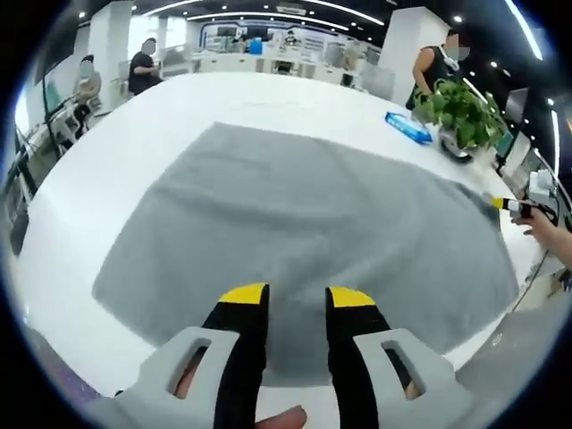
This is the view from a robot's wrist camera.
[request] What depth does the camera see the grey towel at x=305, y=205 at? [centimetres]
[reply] 21.0 cm or so.
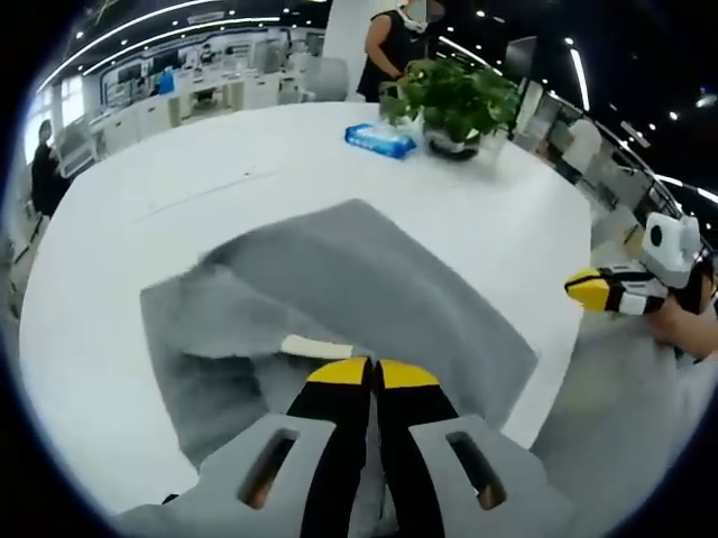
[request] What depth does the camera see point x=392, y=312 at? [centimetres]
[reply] 24.7 cm or so.
